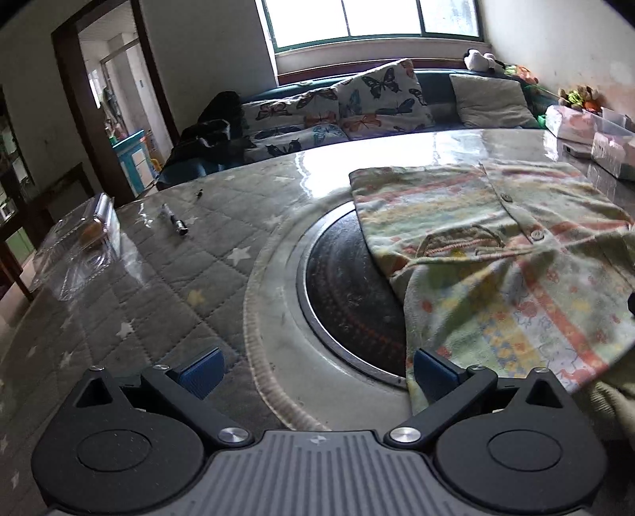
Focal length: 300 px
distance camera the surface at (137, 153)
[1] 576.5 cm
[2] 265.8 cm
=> 2
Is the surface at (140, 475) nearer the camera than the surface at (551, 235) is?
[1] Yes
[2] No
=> 1
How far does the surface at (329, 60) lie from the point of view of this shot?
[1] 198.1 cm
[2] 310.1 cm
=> 1
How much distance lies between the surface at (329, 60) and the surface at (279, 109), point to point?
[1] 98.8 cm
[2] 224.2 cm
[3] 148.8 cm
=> 1
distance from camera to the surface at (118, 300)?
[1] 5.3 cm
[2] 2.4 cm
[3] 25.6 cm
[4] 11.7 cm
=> 3
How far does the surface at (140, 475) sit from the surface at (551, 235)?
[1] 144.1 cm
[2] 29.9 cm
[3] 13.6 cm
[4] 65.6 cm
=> 2
